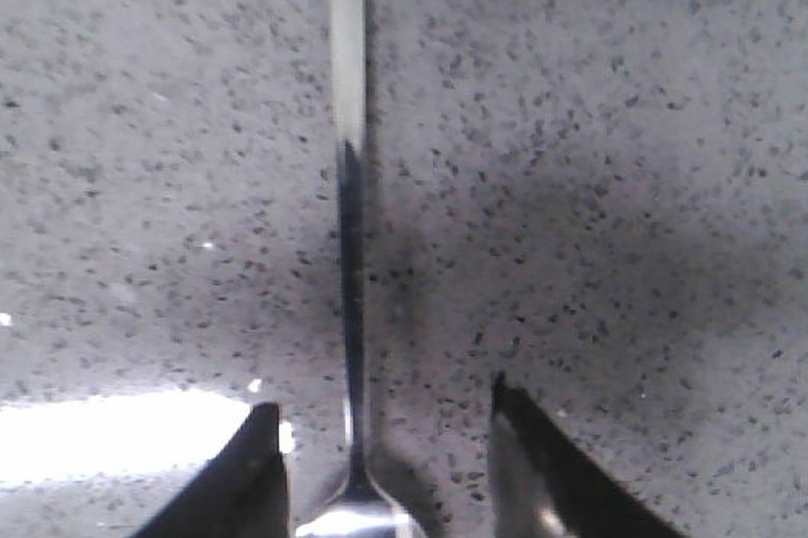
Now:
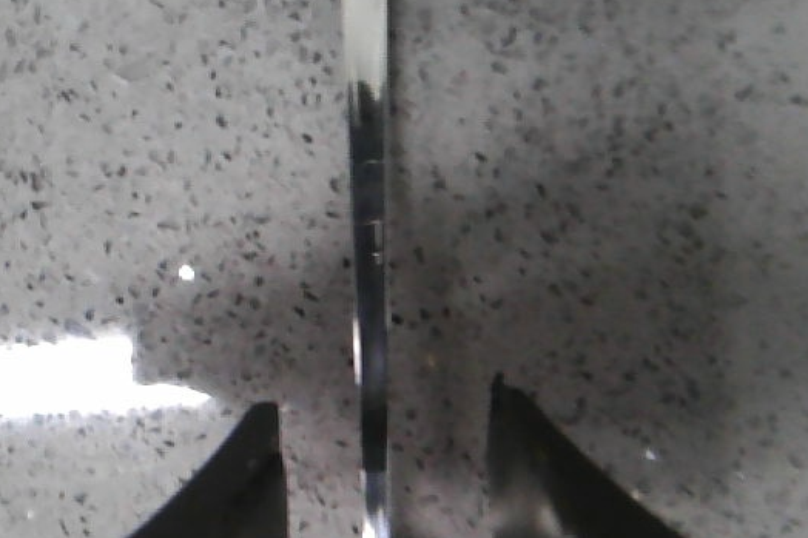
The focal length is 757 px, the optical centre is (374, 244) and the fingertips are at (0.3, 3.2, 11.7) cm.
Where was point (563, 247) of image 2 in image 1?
[500, 219]
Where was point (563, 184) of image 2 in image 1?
[499, 171]
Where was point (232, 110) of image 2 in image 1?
[245, 119]
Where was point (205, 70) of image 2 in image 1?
[225, 89]
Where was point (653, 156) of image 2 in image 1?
[567, 150]
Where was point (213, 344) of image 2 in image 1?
[227, 300]
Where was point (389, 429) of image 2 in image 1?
[366, 366]
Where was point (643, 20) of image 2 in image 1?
[555, 49]
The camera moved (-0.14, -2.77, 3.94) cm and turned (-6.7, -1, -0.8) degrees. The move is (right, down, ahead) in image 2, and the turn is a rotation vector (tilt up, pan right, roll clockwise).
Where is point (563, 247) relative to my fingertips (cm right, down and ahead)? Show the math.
In image 1: (500, 219)
Lens distortion: small
Without the rotation = (500, 219) rotated by (6.7, 1, 0.8) degrees = (516, 131)
Shift in y = 131 - 247 = -116 px
Pixels from centre = 131 - 244 = -113 px
Depth = (focal length * move down - pixels from centre * move ahead) / shift = (757 * (-2.77) - (-113) * 3.94) / (-116) = (-2096.89 - (-445.22)) / (-116) = -1651.67 / (-116) = 14.2 cm
Right of the camera = (x - centre x) * depth / focal length = (563 - 374) * 14.2 / 757 = 3.5 cm
Down from the camera = (y - centre y) * depth / focal length = (247 - 244) * 14.2 / 757 = 0.1 cm
From the fingertips = (right, down, depth) - fingertips = (3.5, 0.1, 14.2) - (0.3, 3.2, 11.7) = (3.2, -3.1, 2.5) cm
Is that point where the fingertips would close? no
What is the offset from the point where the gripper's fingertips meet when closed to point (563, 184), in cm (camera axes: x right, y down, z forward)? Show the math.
In image 1: (499, 171)
Lens distortion: small
Without the rotation = (499, 171) rotated by (6.7, 1, 0.8) degrees = (517, 82)
Shift in y = 82 - 184 = -102 px
Pixels from centre = 82 - 244 = -162 px
Depth = (focal length * move down - pixels from centre * move ahead) / shift = (757 * (-2.77) - (-162) * 3.94) / (-102) = (-2096.89 - (-638.28)) / (-102) = -1458.61 / (-102) = 14.3 cm
Right of the camera = (x - centre x) * depth / focal length = (563 - 374) * 14.3 / 757 = 3.6 cm
Down from the camera = (y - centre y) * depth / focal length = (184 - 244) * 14.3 / 757 = -1.1 cm
From the fingertips = (right, down, depth) - fingertips = (3.6, -1.1, 14.3) - (0.3, 3.2, 11.7) = (3.3, -4.3, 2.6) cm
Is that point where the fingertips would close? no
